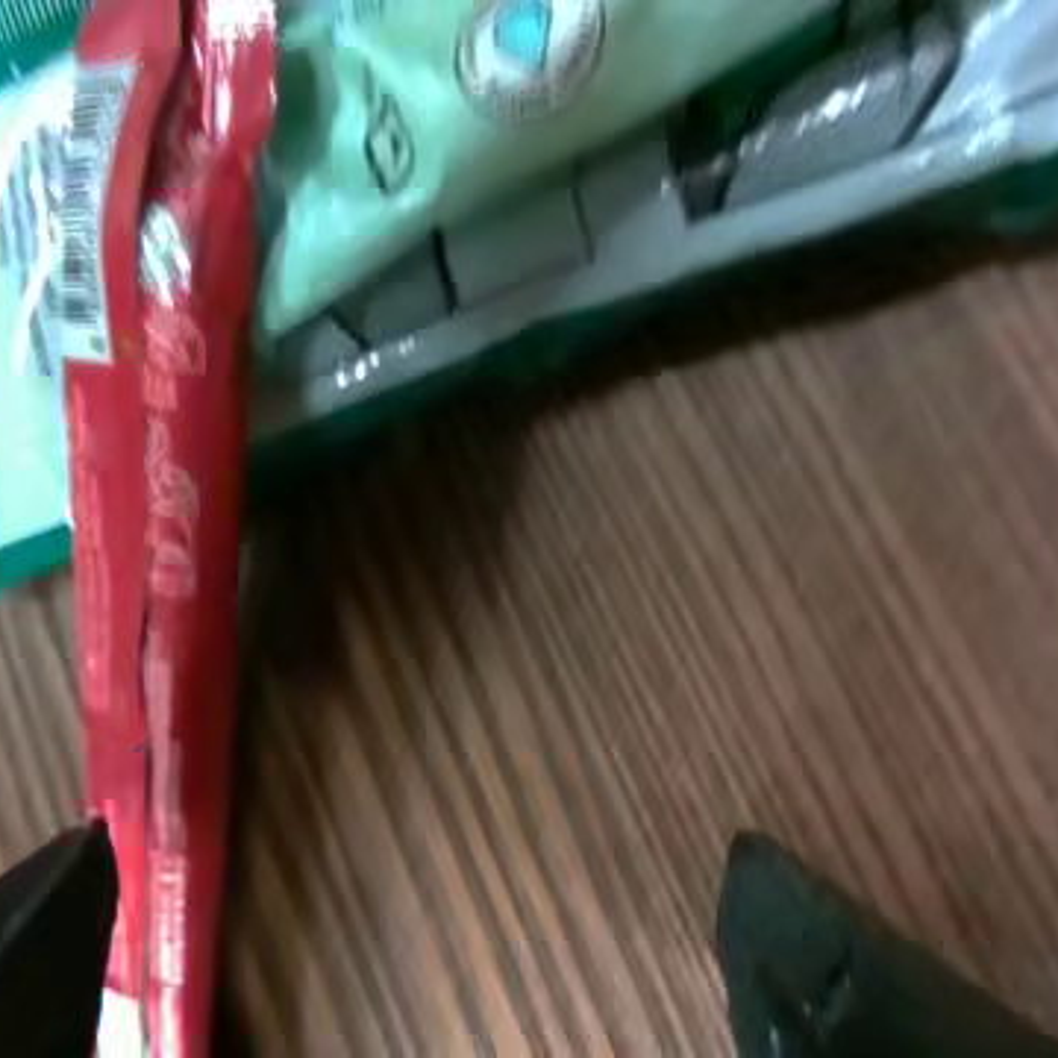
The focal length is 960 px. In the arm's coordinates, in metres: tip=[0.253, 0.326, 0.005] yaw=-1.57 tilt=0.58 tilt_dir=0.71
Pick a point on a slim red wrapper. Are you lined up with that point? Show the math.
Slim red wrapper: at (154, 401)
Going straight down, the gripper lands at: (486, 819)
Gap right in the picture ≈ -0.027 m
Gap up in the picture ≈ 0.048 m
Picture right, in the arm's axes = (cos(yaw), sin(yaw)) = (cos(-1.57), sin(-1.57)) = (0.001, -1.000)
Picture up, in the arm's axes = (-sin(yaw), cos(yaw)) = (1.000, 0.001)
Move = gap right × picture right + gap up × picture up = -0.027 × (0.001, -1.000) + 0.048 × (1.000, 0.001) = (0.048, 0.027) m
Target = tip + move = (0.253, 0.326) + (0.048, 0.027) = (0.301, 0.353) m
Distance to move = √(0.048² + 0.027²) = 0.055 m
Lined up (within 0.02 m)? 0.055 ≥ 0.02, so no
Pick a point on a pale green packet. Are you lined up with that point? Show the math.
Pale green packet: at (448, 92)
Going straight down, the gripper lands at: (486, 819)
Gap right in the picture ≈ 0.009 m (as if seen from straight overhead; perspective puts the point's pixel left of the landing spot)
Gap up in the picture ≈ 0.072 m
Picture right, in the arm's axes = (cos(yaw), sin(yaw)) = (cos(-1.57), sin(-1.57)) = (0.001, -1.000)
Picture up, in the arm's axes = (-sin(yaw), cos(yaw)) = (1.000, 0.001)
Move = gap right × picture right + gap up × picture up = 0.009 × (0.001, -1.000) + 0.072 × (1.000, 0.001) = (0.072, -0.009) m
Target = tip + move = (0.253, 0.326) + (0.072, -0.009) = (0.325, 0.317) m
Distance to move = √(0.072² + (-0.009)²) = 0.073 m
Lined up (within 0.02 m)? 0.073 ≥ 0.02, so no
